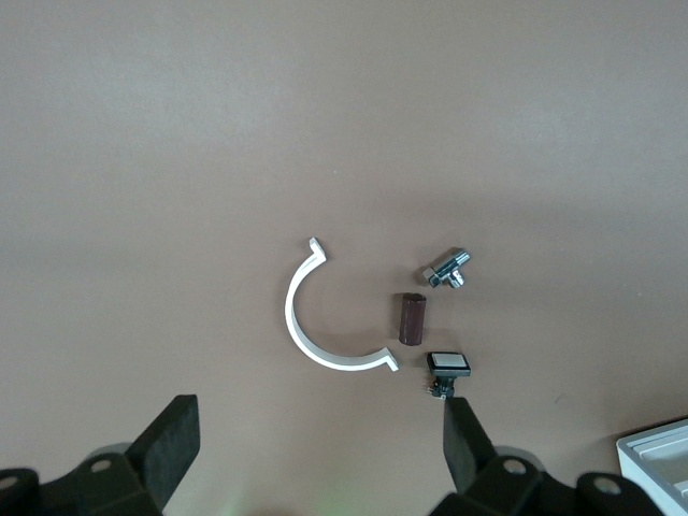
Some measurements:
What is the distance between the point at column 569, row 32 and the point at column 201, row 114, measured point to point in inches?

16.3

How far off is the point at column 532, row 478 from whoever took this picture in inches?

3.9

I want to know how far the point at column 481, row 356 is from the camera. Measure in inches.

22.0

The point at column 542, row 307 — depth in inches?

21.3

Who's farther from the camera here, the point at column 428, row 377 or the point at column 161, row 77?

point at column 428, row 377

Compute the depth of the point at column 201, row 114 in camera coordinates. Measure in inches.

18.2

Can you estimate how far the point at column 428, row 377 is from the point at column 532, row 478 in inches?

18.8

